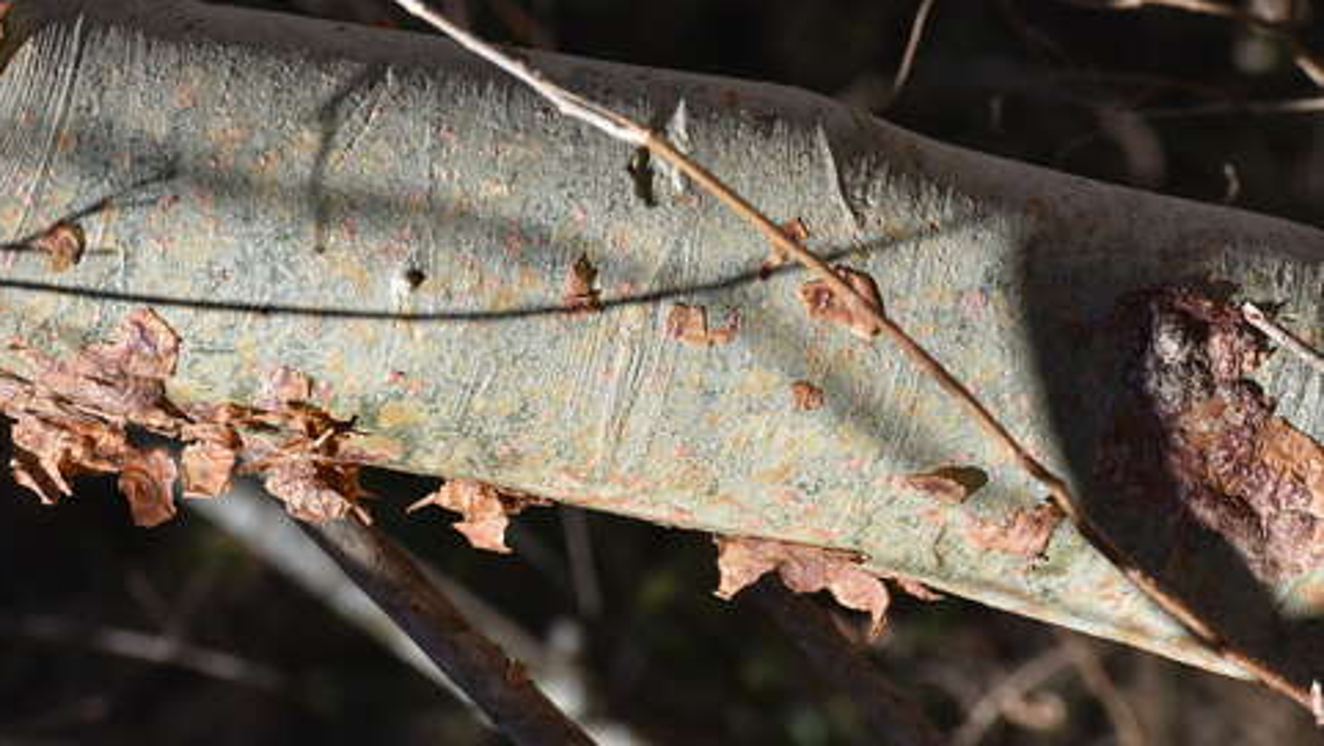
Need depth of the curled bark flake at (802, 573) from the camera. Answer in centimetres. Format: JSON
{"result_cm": 47.2}
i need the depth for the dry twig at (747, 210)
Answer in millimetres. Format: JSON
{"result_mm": 430}
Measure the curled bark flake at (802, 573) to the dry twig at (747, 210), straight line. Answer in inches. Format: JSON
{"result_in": 3.4}
